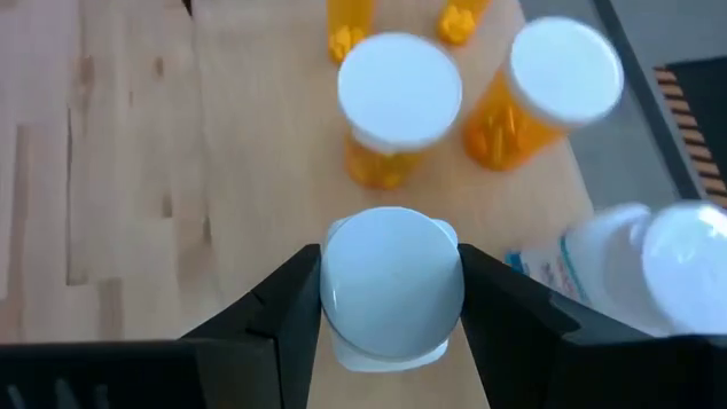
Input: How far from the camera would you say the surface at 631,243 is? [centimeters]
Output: 11.2 centimeters.
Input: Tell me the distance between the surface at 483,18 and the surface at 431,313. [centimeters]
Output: 19.8 centimeters.
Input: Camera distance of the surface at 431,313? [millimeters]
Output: 93 millimeters.
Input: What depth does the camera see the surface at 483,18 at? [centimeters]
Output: 22.3 centimeters.
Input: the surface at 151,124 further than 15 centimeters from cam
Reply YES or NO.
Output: YES.
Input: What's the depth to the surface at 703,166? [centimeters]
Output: 135.2 centimeters.
